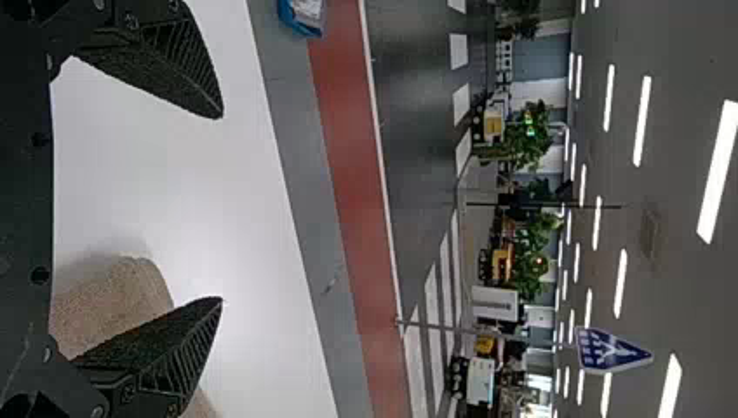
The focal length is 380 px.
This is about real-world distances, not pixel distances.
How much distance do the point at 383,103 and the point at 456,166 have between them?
388.7cm

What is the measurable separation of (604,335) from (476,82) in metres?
7.483

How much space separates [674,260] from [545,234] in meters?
9.501

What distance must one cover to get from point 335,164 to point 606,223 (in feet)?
23.307

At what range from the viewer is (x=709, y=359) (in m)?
3.411

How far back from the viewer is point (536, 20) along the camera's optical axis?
13.295 m

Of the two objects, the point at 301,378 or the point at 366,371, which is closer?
the point at 301,378

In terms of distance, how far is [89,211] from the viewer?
0.932 ft

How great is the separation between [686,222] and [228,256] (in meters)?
4.964

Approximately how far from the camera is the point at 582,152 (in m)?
10.568

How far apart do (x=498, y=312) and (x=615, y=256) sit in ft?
7.739

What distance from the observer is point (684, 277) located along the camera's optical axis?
3.932 metres

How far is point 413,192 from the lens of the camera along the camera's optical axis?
4.188m

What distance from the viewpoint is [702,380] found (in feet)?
11.551

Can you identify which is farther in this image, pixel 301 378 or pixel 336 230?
pixel 336 230

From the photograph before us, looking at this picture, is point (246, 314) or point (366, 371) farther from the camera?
point (366, 371)

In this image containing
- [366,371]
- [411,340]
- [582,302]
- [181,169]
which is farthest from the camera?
[582,302]

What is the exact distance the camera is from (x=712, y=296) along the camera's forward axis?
3.364 meters

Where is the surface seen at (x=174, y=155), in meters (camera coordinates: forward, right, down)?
(0.351, -0.182, -0.048)

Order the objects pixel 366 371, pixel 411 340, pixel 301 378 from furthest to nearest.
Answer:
pixel 411 340 → pixel 366 371 → pixel 301 378

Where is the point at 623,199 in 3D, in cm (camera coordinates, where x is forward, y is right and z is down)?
(633.3, 431.6, -13.6)

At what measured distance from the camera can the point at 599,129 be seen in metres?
8.389

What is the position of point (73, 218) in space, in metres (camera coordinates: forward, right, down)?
(0.275, -0.217, 0.008)
